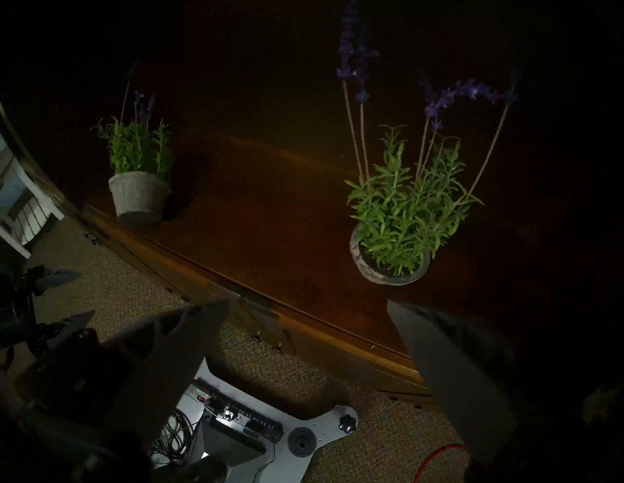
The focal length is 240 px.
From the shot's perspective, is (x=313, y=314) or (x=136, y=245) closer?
(x=313, y=314)

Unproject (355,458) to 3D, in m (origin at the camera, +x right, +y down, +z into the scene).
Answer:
(0.178, 0.824, 0.759)

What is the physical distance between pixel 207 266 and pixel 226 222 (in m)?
0.081

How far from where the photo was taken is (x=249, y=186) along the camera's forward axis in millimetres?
430

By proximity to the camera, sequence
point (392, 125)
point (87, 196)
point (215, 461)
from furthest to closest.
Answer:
point (215, 461) → point (87, 196) → point (392, 125)

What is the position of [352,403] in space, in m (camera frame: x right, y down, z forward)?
(0.174, 0.642, 0.865)

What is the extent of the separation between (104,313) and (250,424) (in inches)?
36.25

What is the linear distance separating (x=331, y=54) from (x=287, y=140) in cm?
18.2

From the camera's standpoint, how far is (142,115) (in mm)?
395

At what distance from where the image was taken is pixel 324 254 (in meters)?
0.357

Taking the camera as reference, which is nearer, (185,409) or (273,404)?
(185,409)

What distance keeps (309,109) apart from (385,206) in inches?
9.75

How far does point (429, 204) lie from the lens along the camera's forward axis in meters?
0.213

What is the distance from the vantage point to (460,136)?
312mm

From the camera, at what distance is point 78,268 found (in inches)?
45.25

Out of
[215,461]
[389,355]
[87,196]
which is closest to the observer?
[389,355]

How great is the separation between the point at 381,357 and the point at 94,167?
2.072 feet

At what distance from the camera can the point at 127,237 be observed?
38.3 centimetres

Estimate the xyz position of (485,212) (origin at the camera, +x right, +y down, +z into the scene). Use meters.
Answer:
(0.315, -0.048, 0.386)

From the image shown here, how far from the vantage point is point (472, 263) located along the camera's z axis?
0.347 m

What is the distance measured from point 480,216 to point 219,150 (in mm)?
523

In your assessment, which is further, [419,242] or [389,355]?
[389,355]

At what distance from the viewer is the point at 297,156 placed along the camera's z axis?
18.40 inches
